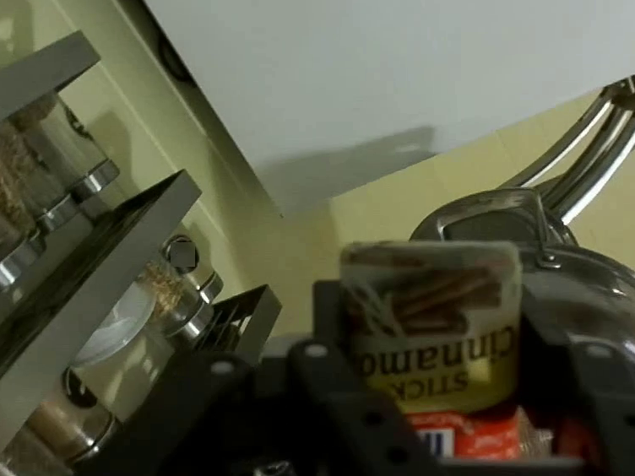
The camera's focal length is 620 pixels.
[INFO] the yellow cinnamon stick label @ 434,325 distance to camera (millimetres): 133
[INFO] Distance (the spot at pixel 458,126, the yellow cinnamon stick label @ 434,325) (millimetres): 444
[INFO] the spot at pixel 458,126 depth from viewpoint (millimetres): 549
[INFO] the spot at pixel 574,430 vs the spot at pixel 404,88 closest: spot at pixel 574,430
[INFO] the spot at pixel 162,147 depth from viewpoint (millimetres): 621
